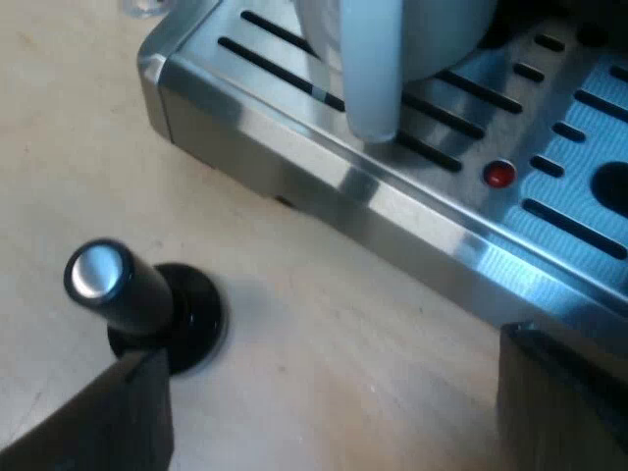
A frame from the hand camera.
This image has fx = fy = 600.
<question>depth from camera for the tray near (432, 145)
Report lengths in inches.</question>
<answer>9 in</answer>
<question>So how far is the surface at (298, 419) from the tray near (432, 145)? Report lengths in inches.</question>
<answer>5 in</answer>
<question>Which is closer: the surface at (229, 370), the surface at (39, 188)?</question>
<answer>the surface at (229, 370)</answer>
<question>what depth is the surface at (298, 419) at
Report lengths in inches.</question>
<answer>9 in</answer>
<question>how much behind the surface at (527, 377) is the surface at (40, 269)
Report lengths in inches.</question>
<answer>7 in</answer>
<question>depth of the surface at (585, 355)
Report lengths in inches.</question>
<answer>8 in</answer>
